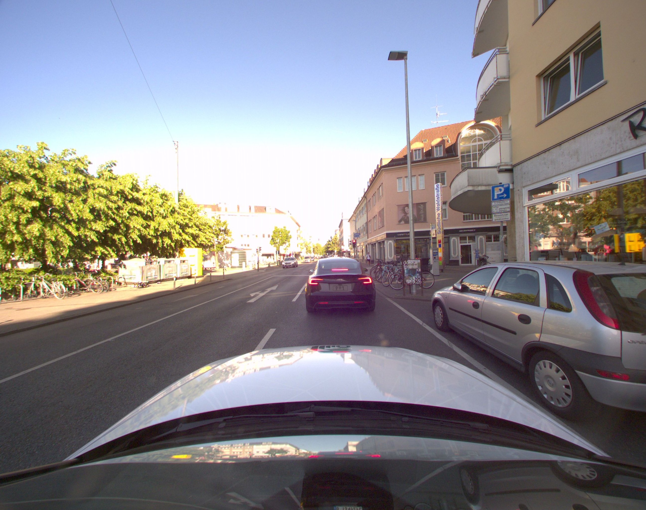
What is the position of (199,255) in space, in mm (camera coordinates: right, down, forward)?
(-10593, 118, 19983)

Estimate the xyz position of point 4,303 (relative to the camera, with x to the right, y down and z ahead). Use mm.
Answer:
(-12331, 1900, 9229)

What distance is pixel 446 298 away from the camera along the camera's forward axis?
4.44 metres

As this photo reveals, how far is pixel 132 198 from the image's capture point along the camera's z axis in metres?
14.7

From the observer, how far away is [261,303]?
25.9 ft

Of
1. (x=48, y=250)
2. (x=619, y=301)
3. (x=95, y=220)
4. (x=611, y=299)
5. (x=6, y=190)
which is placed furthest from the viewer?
(x=95, y=220)

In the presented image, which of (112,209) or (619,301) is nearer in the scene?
(619,301)

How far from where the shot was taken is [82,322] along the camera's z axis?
650cm

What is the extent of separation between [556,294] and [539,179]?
728cm

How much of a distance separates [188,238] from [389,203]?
20155 millimetres

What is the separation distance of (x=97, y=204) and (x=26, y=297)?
4722mm

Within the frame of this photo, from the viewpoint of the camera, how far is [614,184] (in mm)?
5620

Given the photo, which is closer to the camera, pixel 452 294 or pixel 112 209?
pixel 452 294

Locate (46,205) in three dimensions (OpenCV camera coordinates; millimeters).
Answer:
(-12631, -2154, 10872)

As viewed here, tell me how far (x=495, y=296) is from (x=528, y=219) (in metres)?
6.86

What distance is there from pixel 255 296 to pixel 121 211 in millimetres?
10787

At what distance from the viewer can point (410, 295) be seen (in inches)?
330

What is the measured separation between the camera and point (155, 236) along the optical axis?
16467 mm

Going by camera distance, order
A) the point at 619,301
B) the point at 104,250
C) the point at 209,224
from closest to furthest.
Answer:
the point at 619,301
the point at 104,250
the point at 209,224

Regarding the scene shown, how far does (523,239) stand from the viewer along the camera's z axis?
8.26 meters

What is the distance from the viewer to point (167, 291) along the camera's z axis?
40.2 feet

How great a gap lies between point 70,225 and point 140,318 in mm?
8962

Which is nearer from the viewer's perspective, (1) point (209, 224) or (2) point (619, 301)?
(2) point (619, 301)
